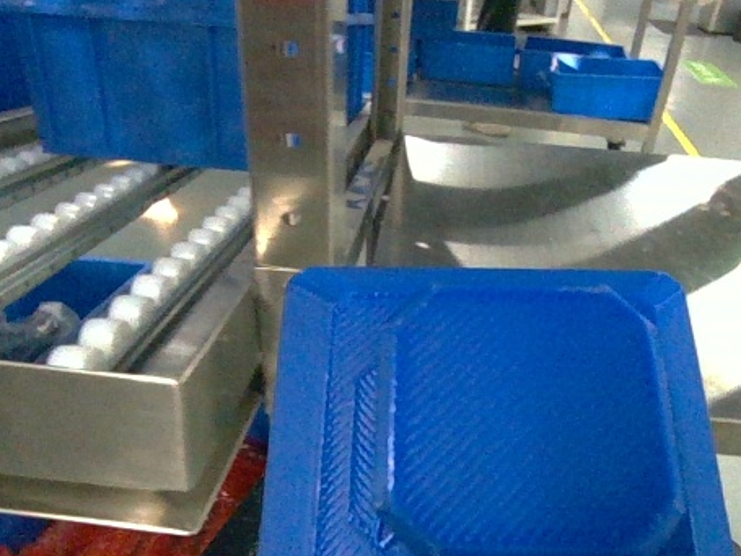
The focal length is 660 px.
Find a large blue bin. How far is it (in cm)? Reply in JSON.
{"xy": [495, 525], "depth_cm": 6.0}
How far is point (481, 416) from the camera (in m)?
0.063
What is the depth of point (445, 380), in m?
0.064
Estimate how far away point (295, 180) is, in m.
0.383
